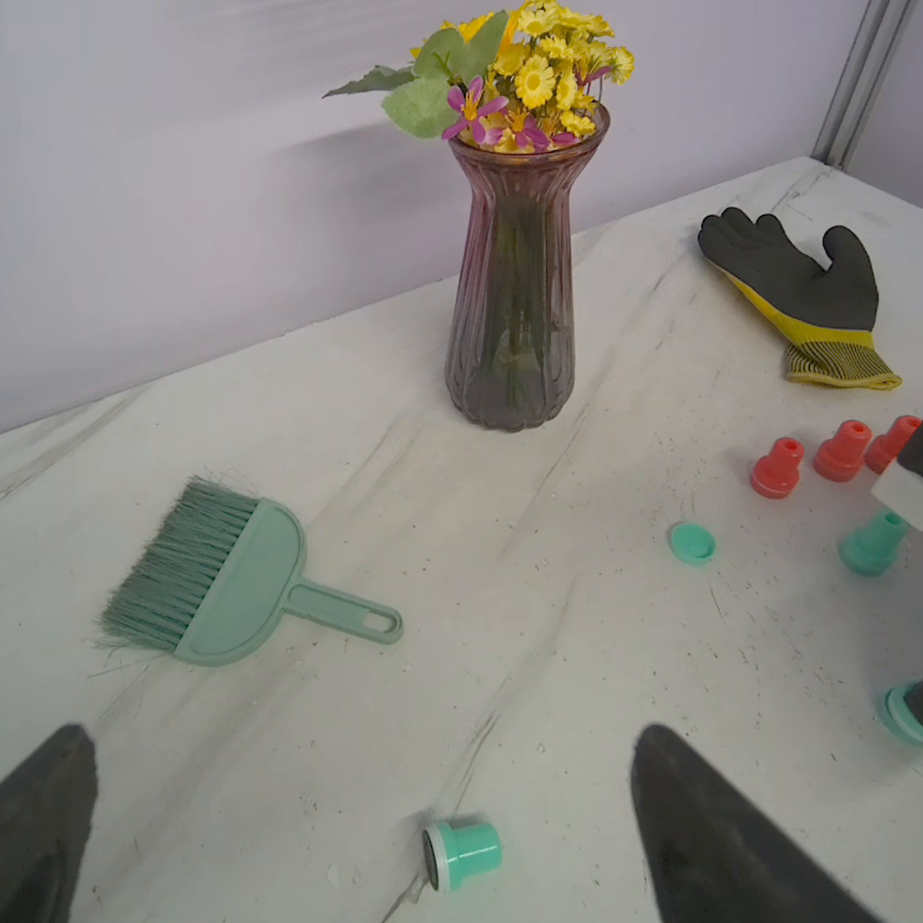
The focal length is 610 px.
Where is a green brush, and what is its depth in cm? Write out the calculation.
Position in the image: (212, 586)
Opposite edges: (144, 554), (399, 636)
Span in the image = sqrt((399 - 144)^2 + (636 - 554)^2) = 268 px
Physical span ≈ 19.0 cm
Depth = focal length * physical span / span in the image = 610 * 19.0 / 268 = 43.2 cm
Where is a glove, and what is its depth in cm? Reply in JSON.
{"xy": [822, 302], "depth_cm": 53.0}
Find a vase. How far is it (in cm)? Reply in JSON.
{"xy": [514, 356], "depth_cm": 45.2}
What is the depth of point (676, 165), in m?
0.696
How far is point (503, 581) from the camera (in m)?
0.405
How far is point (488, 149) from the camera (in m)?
0.346
